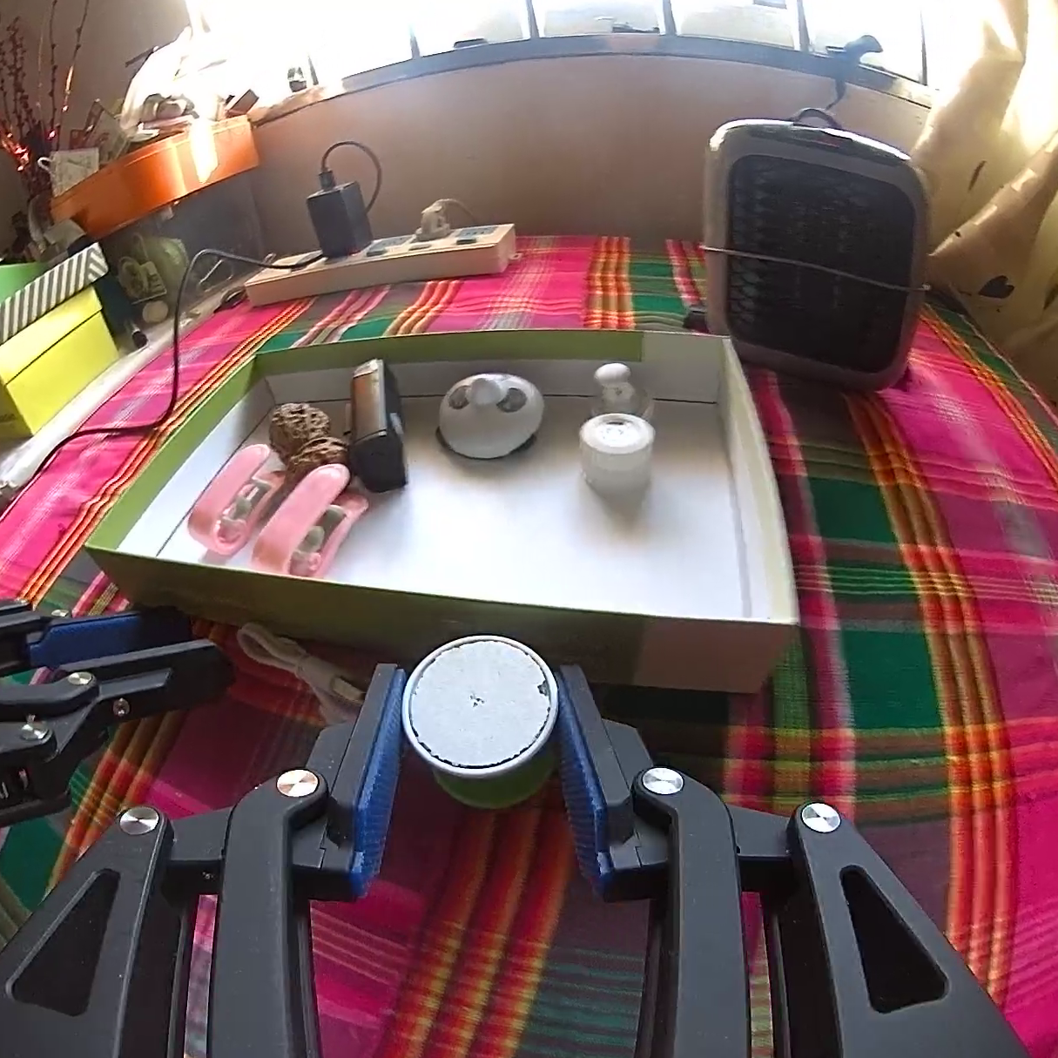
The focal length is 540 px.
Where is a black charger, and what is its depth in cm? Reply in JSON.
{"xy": [339, 218], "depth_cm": 39.7}
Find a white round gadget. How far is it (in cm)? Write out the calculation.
Position in the image: (490, 415)
Edge pixels: (439, 416), (542, 416)
Apparent size = 542 - 439 = 103 px
Real size ≈ 4.3 cm
Depth = focal length * real size / apparent size = 540 * 4.3 / 103 = 22.5 cm
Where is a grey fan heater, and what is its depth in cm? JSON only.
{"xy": [815, 250], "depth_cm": 18.0}
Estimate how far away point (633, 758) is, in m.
0.086
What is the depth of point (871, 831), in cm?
9.6
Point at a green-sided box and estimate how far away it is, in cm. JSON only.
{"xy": [764, 483], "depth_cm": 13.9}
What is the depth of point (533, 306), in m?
0.326
